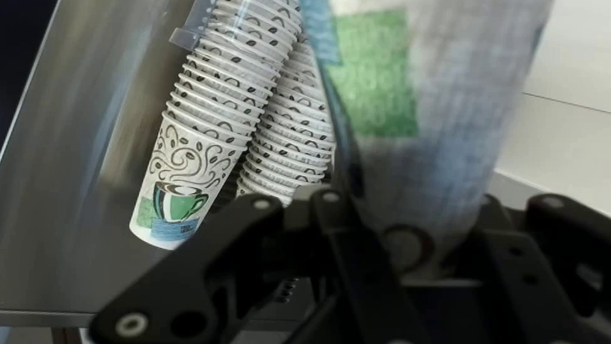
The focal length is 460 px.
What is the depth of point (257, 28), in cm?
40.5
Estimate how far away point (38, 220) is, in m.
0.466
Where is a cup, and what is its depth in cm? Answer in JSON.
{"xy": [192, 161], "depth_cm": 41.1}
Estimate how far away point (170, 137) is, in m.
0.415
